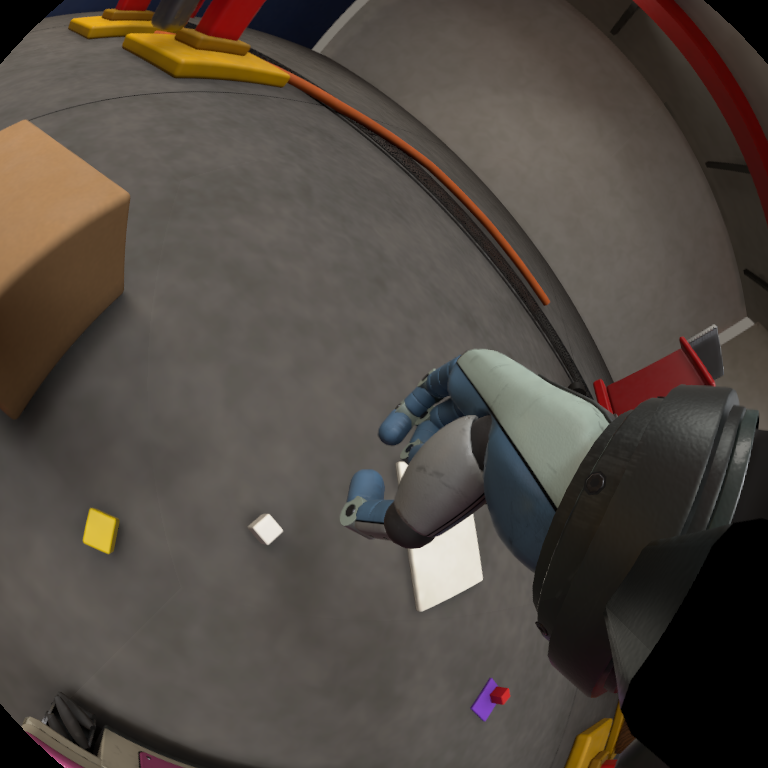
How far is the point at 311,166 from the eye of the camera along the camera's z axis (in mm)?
800

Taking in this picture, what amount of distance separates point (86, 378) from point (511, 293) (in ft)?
6.162

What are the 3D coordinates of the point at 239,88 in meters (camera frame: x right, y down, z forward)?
(-0.658, -1.346, 0.777)

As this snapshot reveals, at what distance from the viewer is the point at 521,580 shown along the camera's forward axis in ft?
2.075

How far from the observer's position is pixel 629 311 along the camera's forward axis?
5.181 metres

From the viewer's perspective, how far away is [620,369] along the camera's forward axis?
6.091m

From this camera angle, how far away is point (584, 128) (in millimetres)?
3319

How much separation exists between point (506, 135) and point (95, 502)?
22.484 feet

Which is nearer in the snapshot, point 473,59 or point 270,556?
point 270,556

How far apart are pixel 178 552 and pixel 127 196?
40.4 centimetres

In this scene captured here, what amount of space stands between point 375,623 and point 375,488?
16.05 inches

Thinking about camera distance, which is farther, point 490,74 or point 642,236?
point 642,236

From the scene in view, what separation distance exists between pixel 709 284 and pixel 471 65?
698.8 centimetres

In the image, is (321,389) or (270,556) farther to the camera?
(321,389)

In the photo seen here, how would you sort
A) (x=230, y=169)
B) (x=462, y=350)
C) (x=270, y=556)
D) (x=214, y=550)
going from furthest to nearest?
(x=462, y=350) > (x=230, y=169) > (x=270, y=556) > (x=214, y=550)

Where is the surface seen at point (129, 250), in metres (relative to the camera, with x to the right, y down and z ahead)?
(-0.418, -0.219, 0.334)

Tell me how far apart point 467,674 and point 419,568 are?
1.036 feet

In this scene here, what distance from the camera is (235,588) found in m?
0.278

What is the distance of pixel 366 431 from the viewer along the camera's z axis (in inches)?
20.47

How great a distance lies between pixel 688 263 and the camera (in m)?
3.786

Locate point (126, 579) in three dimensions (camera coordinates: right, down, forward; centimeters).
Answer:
(-28.8, 21.9, 19.6)

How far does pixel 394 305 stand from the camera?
740mm

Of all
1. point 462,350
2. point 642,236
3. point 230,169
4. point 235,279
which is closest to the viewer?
point 235,279
